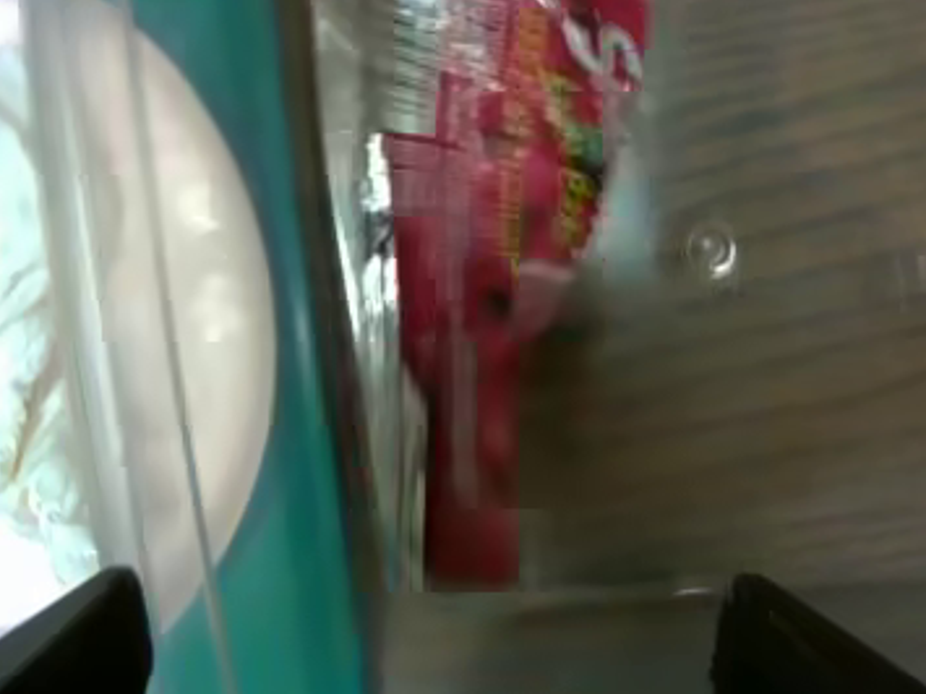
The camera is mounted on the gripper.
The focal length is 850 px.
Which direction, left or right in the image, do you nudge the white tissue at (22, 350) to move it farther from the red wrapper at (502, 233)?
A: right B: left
B: left
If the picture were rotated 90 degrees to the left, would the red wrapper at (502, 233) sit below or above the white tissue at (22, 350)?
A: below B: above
B: above
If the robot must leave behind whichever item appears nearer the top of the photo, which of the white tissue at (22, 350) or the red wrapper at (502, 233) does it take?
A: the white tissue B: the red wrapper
A: the white tissue
